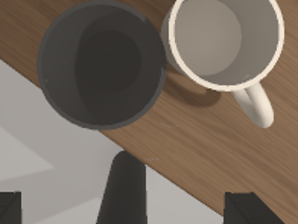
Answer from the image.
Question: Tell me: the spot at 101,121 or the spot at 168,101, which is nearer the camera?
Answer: The spot at 101,121

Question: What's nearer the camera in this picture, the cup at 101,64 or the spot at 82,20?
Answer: The spot at 82,20

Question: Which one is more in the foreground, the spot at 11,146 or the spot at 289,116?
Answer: The spot at 289,116

